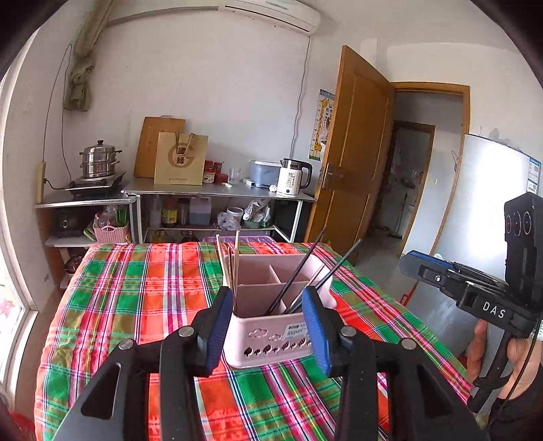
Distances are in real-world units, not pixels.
direct distance the spot at (334,220)–the spot at (208,264) - 1.31 m
the spot at (355,255) z-depth - 2.04 m
point-to-point distance the spot at (170,96)–the spot at (170,229) - 0.98 m
the spot at (170,96) or the spot at (208,264) nearer camera - The spot at (208,264)
the spot at (170,229) camera range - 1.36 m
distant one of the spot at (153,184), the spot at (334,220) - The spot at (334,220)
the spot at (399,165) depth - 3.03 m
